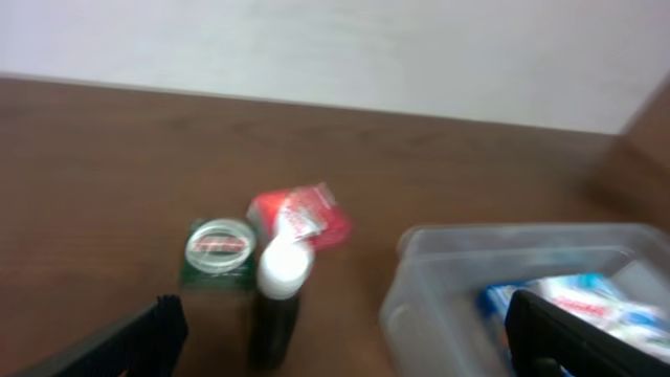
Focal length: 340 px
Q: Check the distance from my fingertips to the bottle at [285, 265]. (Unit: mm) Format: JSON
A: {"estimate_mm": 115}
